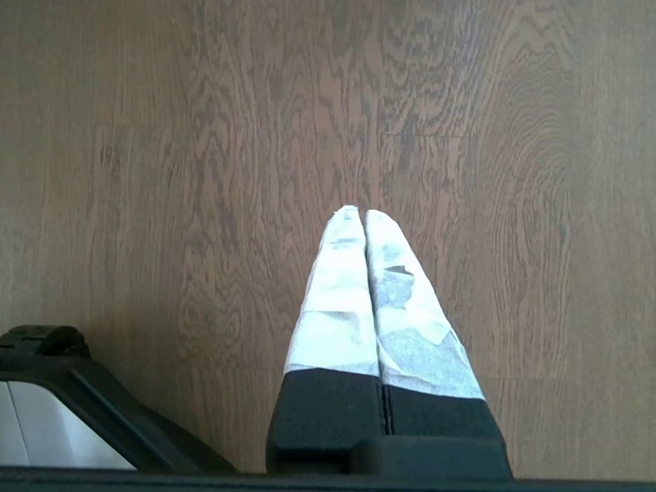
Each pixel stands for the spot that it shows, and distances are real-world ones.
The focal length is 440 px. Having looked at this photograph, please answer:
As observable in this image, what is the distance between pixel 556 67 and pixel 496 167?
164 mm

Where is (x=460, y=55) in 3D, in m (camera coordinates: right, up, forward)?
(0.184, 0.265, 0.615)

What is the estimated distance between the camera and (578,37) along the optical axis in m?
0.619

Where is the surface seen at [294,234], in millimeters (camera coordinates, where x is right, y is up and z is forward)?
(-47, 16, 606)

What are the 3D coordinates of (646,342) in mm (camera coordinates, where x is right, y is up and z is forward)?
(452, -137, 628)

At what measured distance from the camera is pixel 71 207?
59.6cm

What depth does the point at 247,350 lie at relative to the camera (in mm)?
602

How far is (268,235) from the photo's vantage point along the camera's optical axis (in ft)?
1.985

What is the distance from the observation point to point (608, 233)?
0.623 meters

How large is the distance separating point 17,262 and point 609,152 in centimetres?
83.6

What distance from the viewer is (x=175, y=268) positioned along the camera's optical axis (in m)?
0.599

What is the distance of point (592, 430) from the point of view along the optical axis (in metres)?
0.626

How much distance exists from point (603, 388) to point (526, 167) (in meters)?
0.333

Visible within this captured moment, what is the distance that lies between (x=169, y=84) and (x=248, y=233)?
0.233 metres

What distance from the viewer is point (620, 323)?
627mm

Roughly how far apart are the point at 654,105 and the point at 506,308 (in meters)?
0.354

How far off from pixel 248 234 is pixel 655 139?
58.7 centimetres

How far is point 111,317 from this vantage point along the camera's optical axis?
595 millimetres
